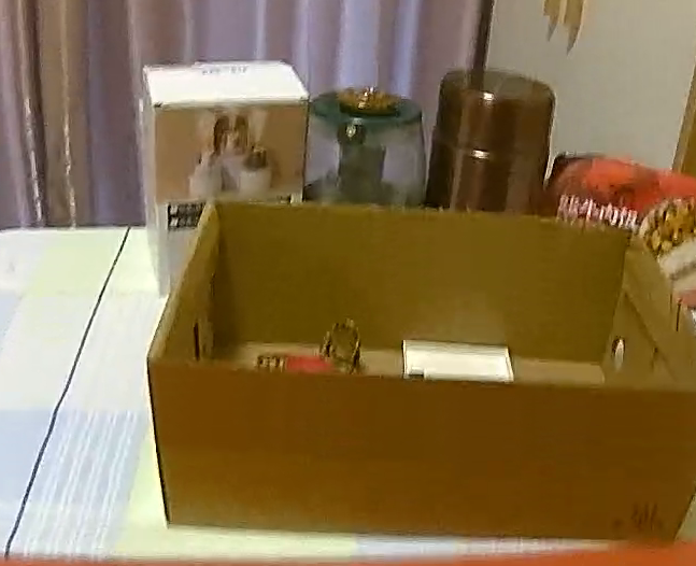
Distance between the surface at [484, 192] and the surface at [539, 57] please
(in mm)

648 millimetres

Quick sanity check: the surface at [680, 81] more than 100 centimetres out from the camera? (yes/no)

No

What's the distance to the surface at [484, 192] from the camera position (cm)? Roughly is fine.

74 centimetres

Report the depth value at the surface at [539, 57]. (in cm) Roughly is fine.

128 centimetres

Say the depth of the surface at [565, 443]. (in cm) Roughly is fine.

44 centimetres

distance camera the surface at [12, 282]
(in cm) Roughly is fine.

73 centimetres

